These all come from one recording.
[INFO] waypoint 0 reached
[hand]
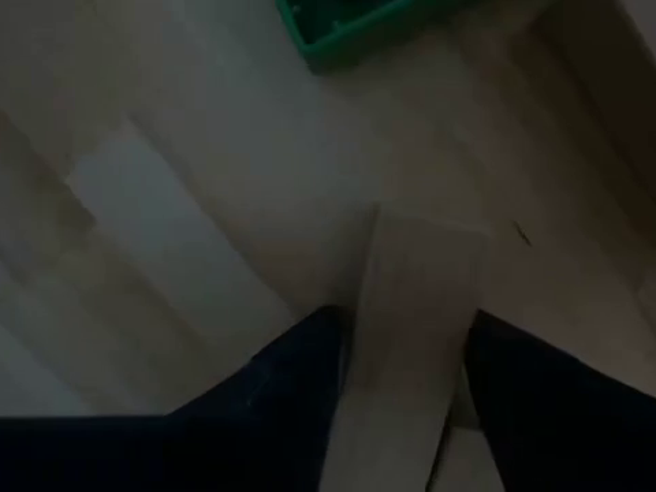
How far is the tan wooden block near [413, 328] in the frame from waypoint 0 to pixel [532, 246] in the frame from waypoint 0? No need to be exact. roughly 36 millimeters
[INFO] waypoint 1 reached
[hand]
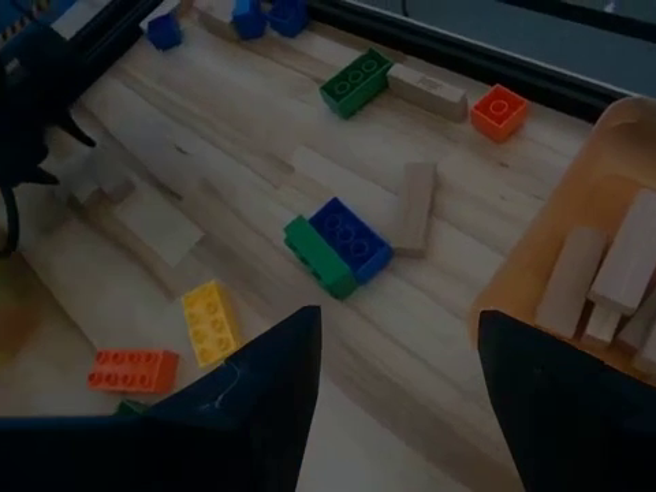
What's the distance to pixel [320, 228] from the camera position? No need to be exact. roughly 341 millimeters
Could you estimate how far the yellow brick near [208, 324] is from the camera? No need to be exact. roughly 346 millimeters
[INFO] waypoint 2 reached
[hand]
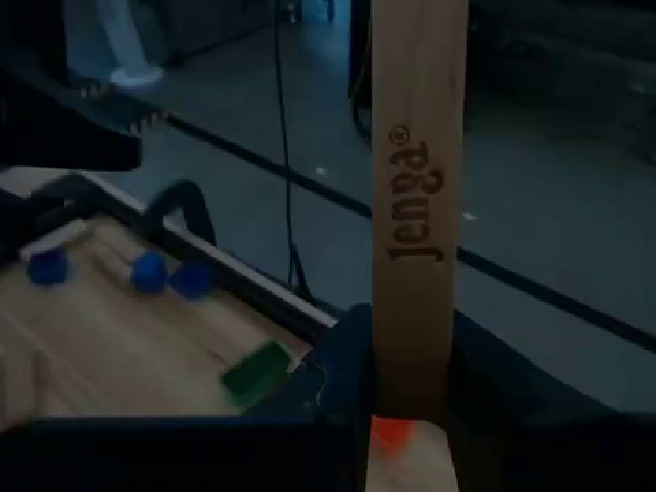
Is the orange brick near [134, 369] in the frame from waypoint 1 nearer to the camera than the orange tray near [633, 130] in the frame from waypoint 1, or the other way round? the orange tray
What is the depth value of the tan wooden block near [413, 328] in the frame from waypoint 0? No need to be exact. roughly 101 millimeters
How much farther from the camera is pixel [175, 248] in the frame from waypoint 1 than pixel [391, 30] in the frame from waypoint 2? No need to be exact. 348 millimeters
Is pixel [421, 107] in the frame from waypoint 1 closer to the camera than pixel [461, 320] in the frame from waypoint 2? no
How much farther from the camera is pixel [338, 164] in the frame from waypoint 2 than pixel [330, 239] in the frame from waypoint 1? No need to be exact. 1810 millimeters
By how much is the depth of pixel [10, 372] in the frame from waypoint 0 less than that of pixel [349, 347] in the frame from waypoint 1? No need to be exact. 197 millimeters
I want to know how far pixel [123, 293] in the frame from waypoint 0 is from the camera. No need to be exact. roughly 116 millimeters
